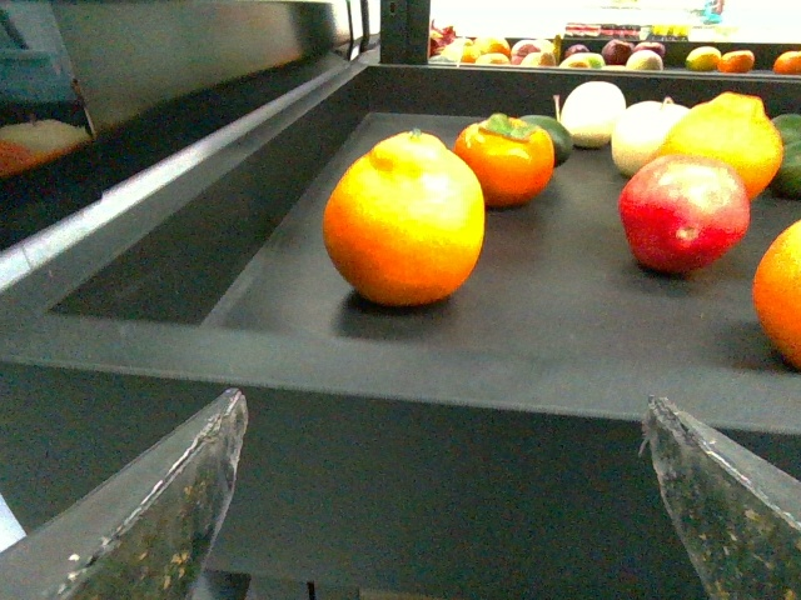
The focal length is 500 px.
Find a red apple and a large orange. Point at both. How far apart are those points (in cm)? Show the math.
Red apple: pixel (685, 206), depth ≈ 29.6 cm
Large orange: pixel (404, 211), depth ≈ 24.6 cm
Difference in the image plane ≈ 16.8 cm
Depth difference = 29.6 − 24.6 = 5.0 cm
Straight-line distance = √(difference in the image plane² + depth difference²) = √(16.8² + 5.0²) = 17.5 cm
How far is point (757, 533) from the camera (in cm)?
7.2
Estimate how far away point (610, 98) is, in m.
0.58
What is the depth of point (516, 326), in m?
0.28
